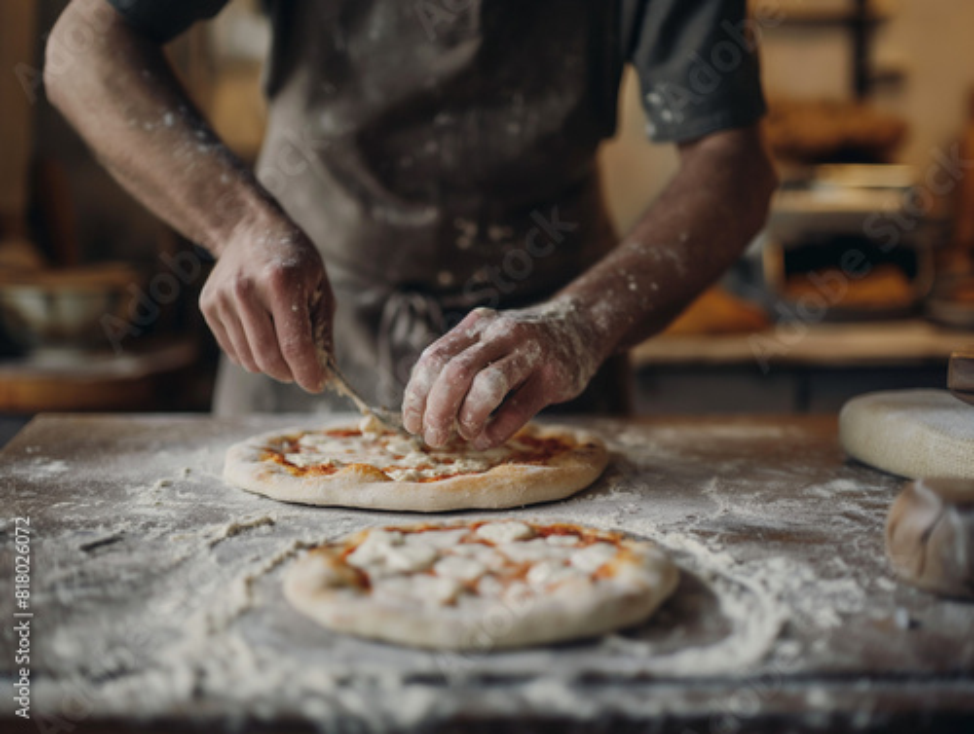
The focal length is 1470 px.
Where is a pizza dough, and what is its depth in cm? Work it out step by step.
Location: (480, 583)
Endpoints: (285, 587), (674, 579)
Size in pixels = sqrt((674 - 285)^2 + (587 - 579)^2) = 389 px
True size ≈ 24.5 cm
Depth = focal length * true size / size in pixels = 1470 * 24.5 / 389 = 92.6 cm
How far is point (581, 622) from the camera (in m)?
0.88
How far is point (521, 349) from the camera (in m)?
1.13
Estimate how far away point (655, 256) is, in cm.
132.1
